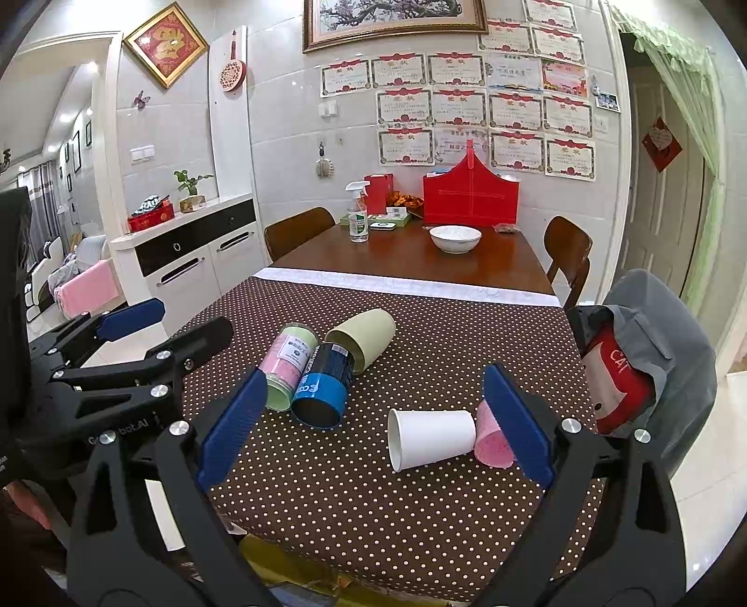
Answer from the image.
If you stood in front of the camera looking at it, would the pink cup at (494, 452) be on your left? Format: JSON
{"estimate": "yes"}
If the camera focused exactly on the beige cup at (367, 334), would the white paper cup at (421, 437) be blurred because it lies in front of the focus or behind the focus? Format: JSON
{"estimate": "in front of the focus"}
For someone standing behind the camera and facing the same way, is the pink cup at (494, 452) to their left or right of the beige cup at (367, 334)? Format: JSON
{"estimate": "right"}
